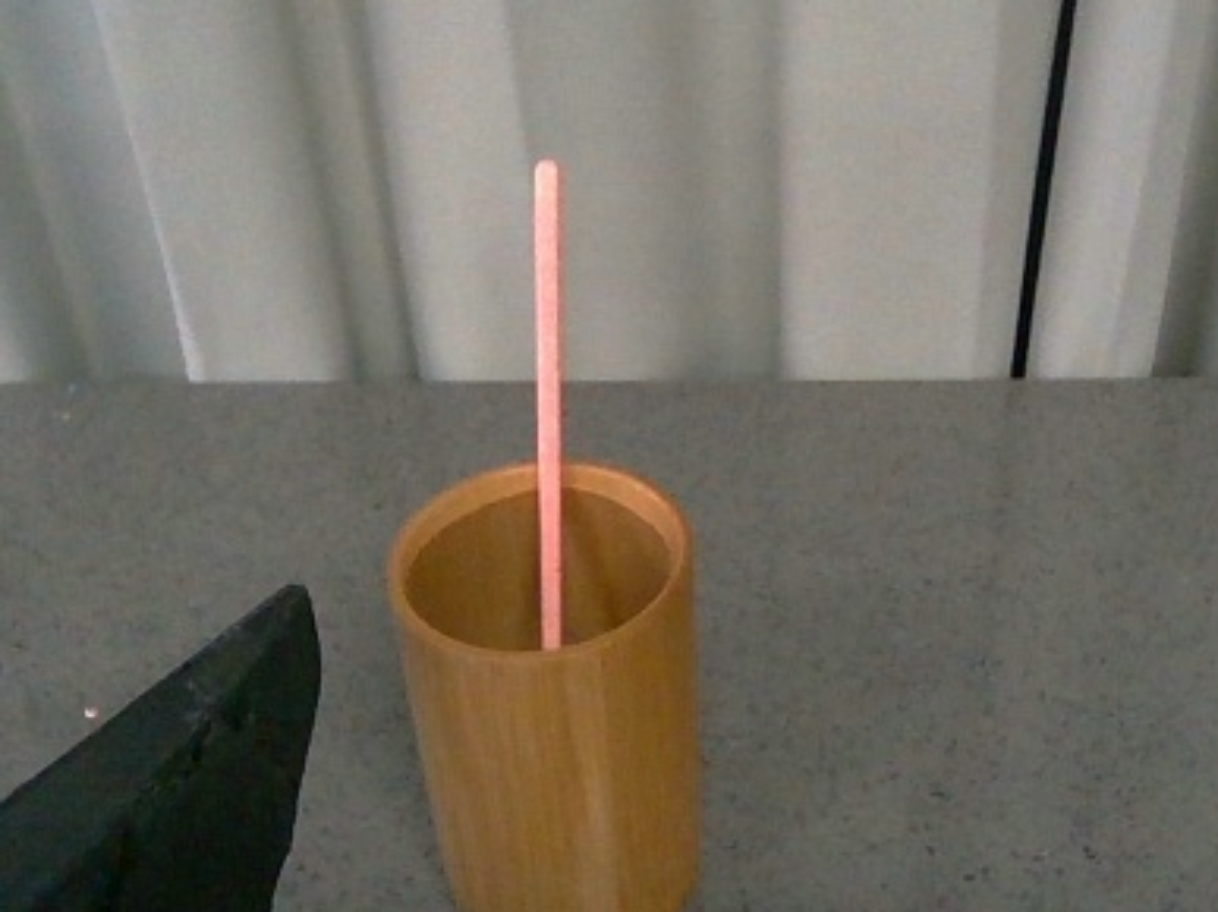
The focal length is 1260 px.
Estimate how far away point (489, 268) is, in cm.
62.2
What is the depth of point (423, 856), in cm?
40.1
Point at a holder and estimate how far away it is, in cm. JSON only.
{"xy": [546, 781], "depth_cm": 32.1}
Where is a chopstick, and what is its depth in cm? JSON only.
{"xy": [546, 388], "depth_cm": 35.7}
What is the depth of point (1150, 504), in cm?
55.7
